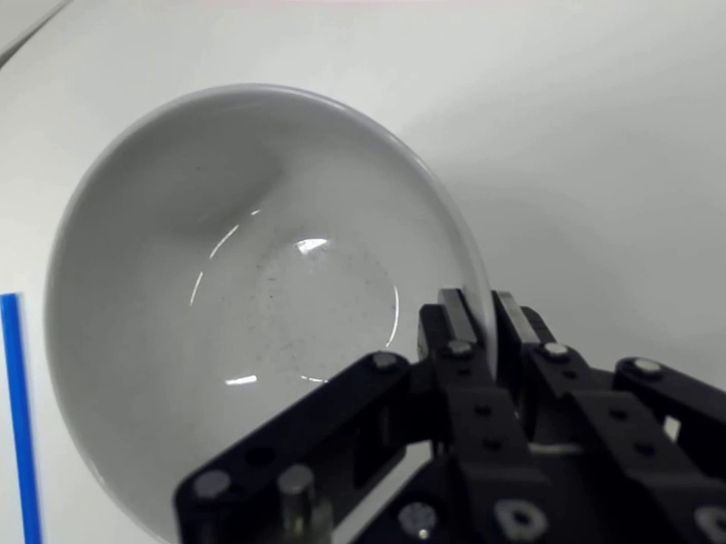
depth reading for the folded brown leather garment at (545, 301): no folded brown leather garment in view
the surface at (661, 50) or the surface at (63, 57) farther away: the surface at (63, 57)
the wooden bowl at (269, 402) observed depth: not in the image
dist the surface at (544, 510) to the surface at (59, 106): 32cm
